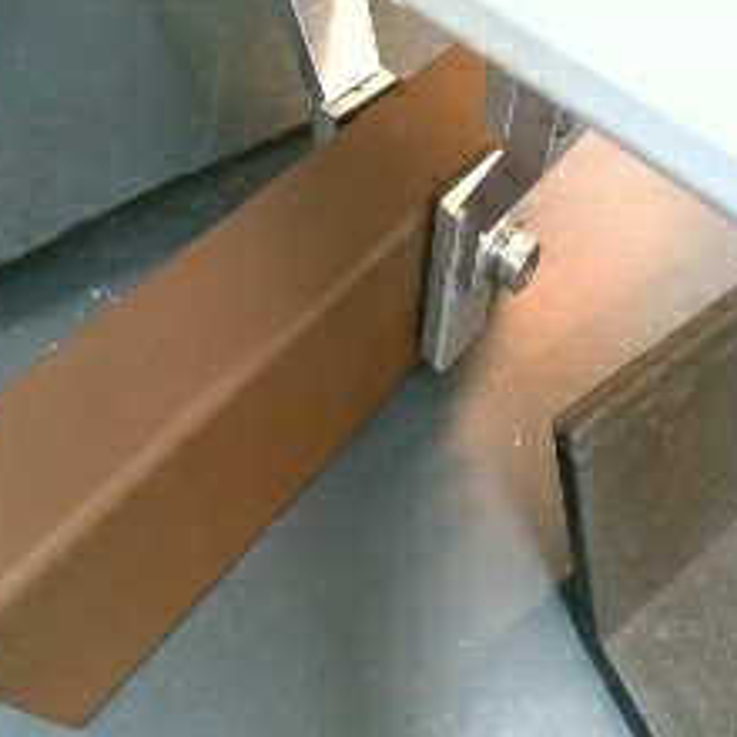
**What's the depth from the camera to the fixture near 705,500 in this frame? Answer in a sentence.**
The camera sees the fixture near 705,500 at a depth of 12 cm.

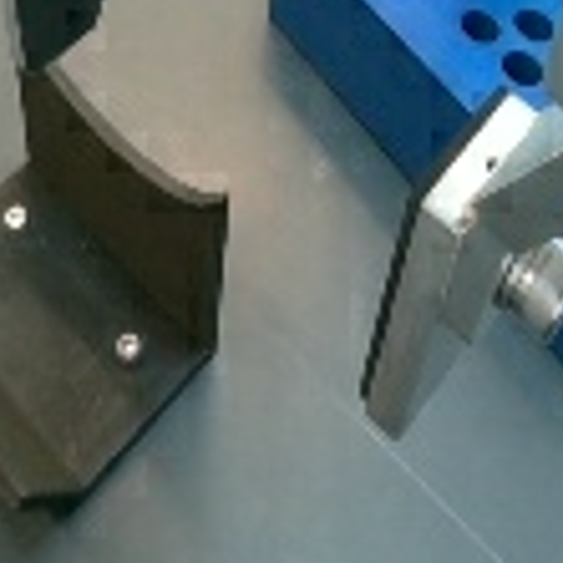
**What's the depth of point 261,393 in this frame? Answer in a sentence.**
The camera sees point 261,393 at a depth of 34 cm.

